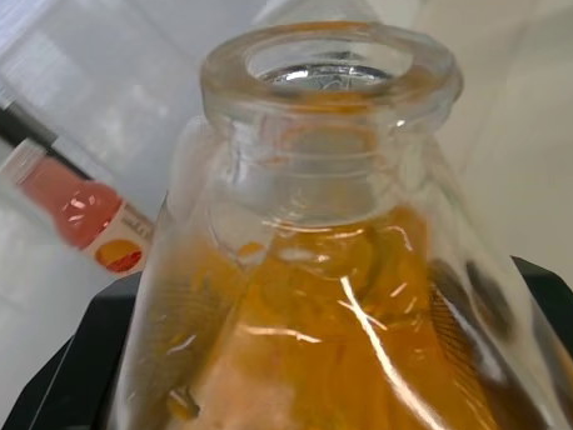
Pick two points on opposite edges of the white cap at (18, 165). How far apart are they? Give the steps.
Physical size ≈ 3.9 cm
Edges: (6, 180), (37, 144)
Size in pixels = √((37 - 6)² + (180 - 144)²) = 48 px
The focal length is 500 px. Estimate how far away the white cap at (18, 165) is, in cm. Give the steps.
Distance = focal length · physical size / size in pixels = 500 · 3.9 / 48 = 40.6 cm
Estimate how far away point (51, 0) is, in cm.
69.0
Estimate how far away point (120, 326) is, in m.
0.071
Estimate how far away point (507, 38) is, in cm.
38.0
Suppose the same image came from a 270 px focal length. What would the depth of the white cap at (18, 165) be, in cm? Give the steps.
Distance = focal length · physical size / size in pixels = 270 · 3.9 / 48 = 21.9 cm
